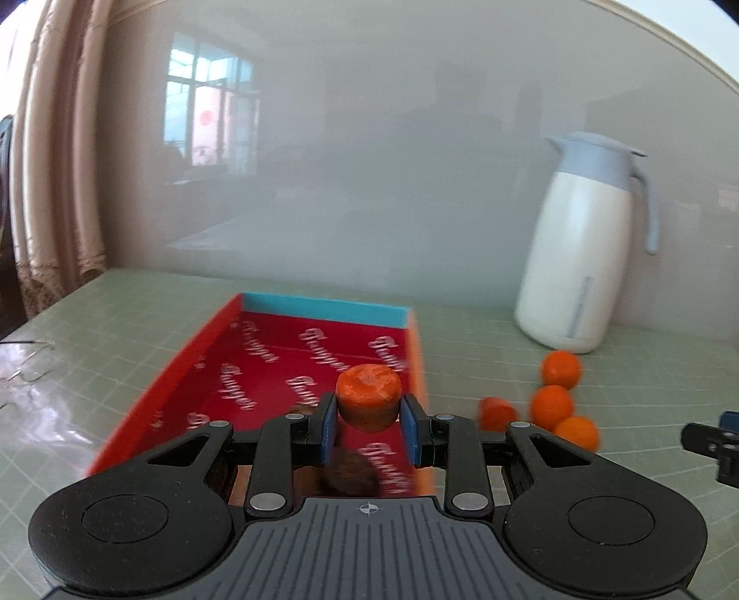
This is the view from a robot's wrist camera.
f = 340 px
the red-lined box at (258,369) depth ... 30.4cm
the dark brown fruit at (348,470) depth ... 18.0cm
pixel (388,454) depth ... 23.0cm
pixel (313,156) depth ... 44.4cm
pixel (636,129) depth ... 34.4cm
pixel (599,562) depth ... 3.7cm
